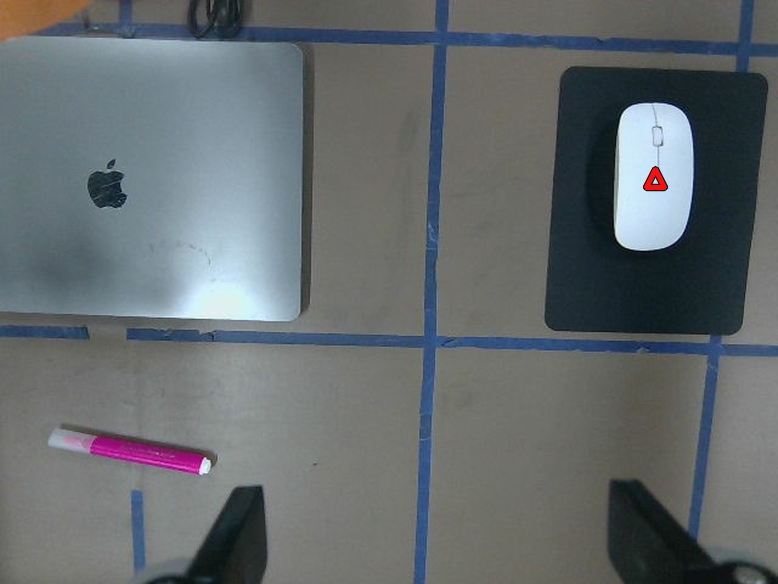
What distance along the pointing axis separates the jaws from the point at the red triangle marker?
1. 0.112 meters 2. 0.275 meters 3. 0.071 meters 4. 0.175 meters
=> 2
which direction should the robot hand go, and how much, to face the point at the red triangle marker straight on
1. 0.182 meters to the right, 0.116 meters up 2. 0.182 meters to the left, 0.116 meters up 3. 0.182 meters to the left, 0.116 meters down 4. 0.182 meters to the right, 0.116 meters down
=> 1
